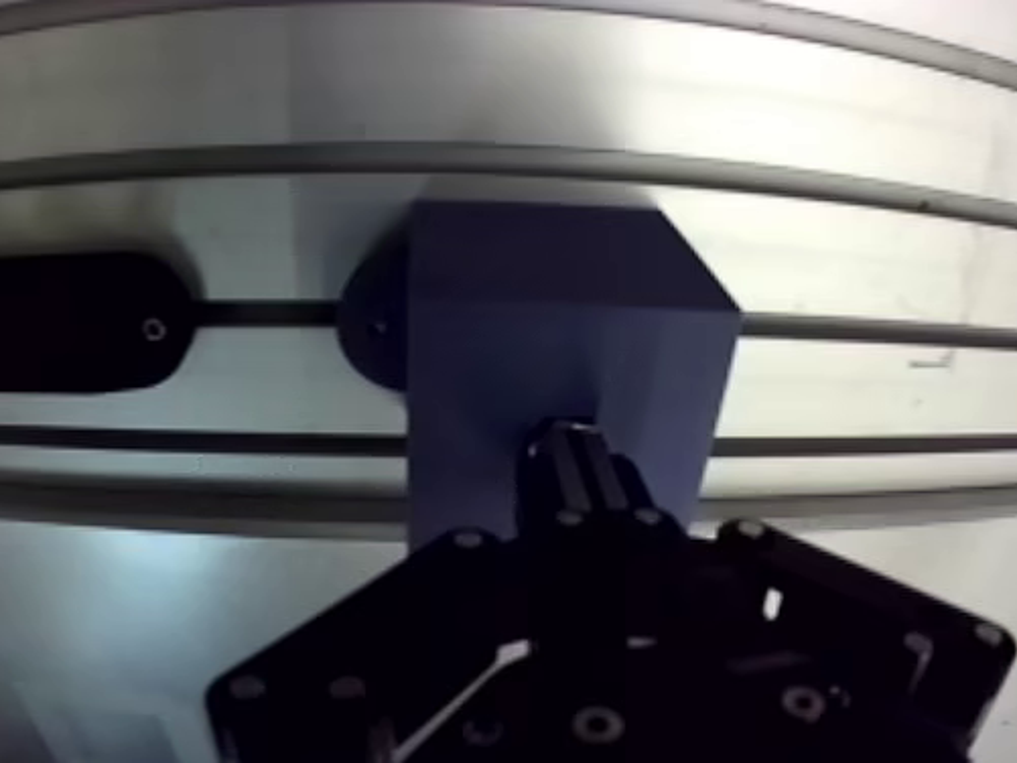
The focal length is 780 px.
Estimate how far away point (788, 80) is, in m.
0.200
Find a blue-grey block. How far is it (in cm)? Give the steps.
Pixel: (573, 311)
Endpoints: (409, 374), (725, 374)
Span in the image = 725 − 409 = 316 px
Actual span ≈ 7.3 cm
Depth = focal length × actual span ÷ span in the image = 780 × 7.3 ÷ 316 = 18.0 cm
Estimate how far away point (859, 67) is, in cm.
19.6
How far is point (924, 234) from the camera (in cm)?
22.4
